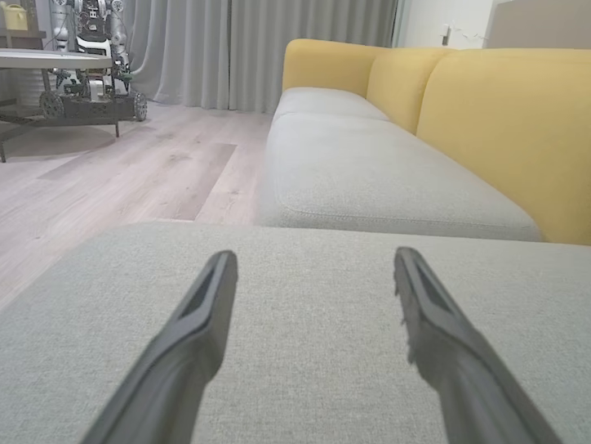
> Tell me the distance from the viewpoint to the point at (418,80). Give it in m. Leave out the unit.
1.781
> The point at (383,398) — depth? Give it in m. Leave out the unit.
0.288
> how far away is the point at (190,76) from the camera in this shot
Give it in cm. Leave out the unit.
383.2
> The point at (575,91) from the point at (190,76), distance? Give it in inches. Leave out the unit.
141.6
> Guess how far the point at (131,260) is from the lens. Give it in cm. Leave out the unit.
46.2
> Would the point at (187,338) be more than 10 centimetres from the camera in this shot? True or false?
false
